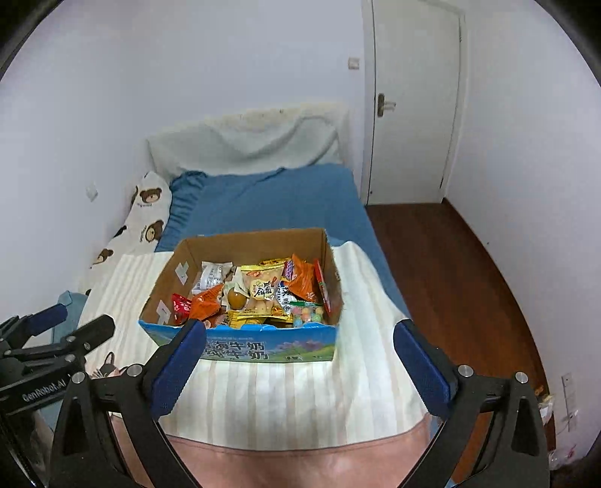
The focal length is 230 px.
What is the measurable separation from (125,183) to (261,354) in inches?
59.17

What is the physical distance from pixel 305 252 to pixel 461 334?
1.153 metres

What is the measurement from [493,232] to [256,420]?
73.46 inches

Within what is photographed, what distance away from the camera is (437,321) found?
1.128 metres

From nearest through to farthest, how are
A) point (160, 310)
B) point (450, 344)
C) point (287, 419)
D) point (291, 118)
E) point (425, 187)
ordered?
point (287, 419) < point (160, 310) < point (450, 344) < point (291, 118) < point (425, 187)

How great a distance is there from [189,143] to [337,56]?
46.59 inches

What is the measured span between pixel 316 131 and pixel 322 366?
1.459 meters

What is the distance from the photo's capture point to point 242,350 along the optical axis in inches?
13.22

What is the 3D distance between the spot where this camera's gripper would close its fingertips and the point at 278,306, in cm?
26.7

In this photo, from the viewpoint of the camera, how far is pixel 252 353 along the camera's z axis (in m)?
0.342

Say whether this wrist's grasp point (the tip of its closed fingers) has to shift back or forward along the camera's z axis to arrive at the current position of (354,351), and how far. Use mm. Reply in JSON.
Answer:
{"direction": "forward", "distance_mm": 227}

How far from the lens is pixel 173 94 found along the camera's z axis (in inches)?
45.44

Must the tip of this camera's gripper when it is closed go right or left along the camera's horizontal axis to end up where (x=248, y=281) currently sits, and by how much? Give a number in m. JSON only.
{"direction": "left", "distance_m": 0.095}

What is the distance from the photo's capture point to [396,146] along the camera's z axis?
1560mm

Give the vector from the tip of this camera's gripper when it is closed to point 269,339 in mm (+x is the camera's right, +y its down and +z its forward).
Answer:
(-43, 85, 182)

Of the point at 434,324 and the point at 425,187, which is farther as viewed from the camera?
the point at 425,187

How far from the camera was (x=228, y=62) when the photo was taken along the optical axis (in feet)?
3.514

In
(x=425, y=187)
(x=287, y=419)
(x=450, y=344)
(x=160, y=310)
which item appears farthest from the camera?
(x=425, y=187)

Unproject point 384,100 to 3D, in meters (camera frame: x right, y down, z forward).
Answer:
(0.601, -1.072, 1.294)

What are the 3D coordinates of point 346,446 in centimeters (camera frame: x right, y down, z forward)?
(7.2, 29.4, 25.8)

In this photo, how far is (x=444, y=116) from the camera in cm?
132.9

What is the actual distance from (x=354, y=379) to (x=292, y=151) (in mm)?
1487

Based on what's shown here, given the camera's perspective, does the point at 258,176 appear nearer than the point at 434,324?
No

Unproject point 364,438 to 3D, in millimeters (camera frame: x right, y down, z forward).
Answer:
(100, 284, 262)

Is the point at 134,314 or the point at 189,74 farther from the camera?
the point at 189,74

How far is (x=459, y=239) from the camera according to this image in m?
1.576

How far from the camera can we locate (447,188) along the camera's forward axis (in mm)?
1794
